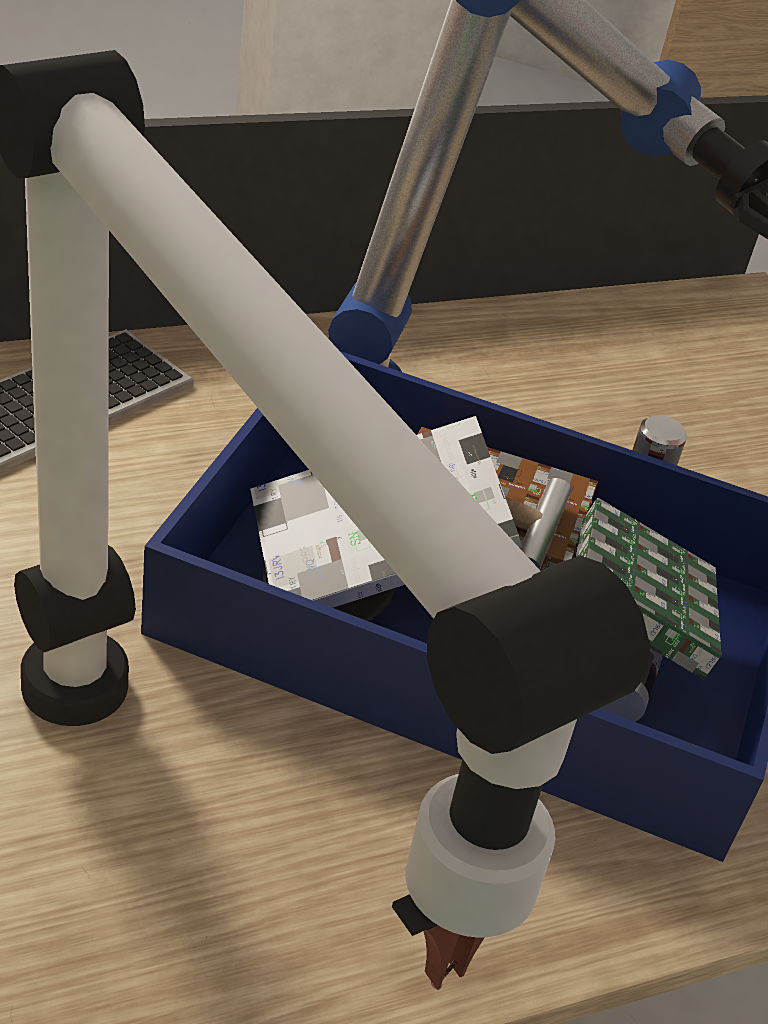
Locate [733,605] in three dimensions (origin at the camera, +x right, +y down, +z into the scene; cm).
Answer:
(38.6, 10.3, 156.9)

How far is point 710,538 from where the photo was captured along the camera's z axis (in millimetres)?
1580

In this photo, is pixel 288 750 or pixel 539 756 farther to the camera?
pixel 288 750

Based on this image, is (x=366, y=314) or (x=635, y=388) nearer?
(x=366, y=314)

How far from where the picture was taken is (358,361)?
63.69 inches

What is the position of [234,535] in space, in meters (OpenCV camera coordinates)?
(-0.162, 0.026, 1.541)

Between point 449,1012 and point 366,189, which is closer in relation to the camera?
point 449,1012

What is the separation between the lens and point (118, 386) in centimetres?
169.0

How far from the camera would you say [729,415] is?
6.081ft

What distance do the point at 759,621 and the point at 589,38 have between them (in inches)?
25.50

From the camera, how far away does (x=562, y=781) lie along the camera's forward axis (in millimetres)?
1319

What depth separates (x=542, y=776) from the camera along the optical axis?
731 millimetres

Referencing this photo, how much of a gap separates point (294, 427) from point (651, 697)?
768 mm

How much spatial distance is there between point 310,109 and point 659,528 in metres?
2.466

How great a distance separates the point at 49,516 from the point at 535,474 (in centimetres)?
57.8

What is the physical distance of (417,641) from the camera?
4.247 feet

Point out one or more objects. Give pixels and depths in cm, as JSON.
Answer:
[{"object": "box", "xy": [659, 585], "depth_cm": 135.4}]

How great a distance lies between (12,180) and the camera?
1677 millimetres
